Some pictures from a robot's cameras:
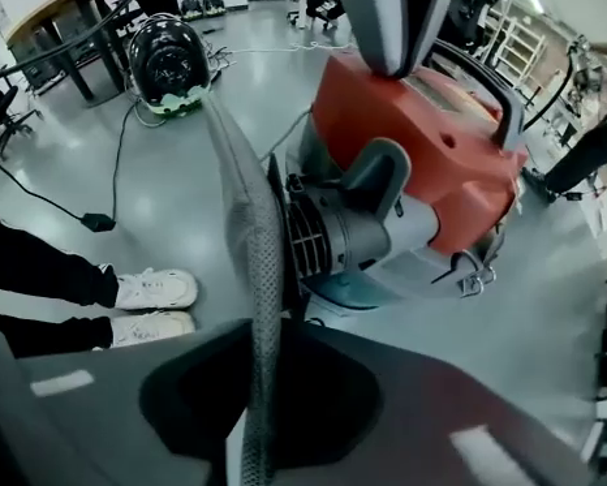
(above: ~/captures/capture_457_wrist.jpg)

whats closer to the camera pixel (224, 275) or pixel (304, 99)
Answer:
pixel (224, 275)
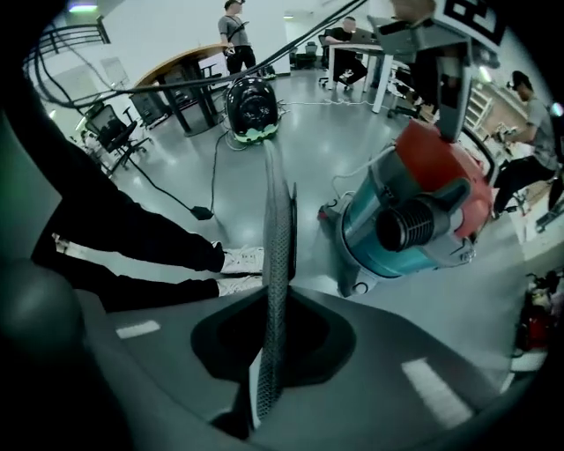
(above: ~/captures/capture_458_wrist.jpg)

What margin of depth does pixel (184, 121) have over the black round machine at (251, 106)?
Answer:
Pixel (184, 121) sits 0.505 metres further back.
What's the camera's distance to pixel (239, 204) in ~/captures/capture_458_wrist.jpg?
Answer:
It's roughly 0.612 metres from the lens.
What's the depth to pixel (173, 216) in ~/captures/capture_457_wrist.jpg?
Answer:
Somewhere near 0.500 metres.
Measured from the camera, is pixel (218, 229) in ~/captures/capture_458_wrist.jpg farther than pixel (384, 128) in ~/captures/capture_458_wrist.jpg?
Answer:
No.
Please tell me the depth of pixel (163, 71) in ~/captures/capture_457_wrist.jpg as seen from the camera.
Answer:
0.419 metres or so.
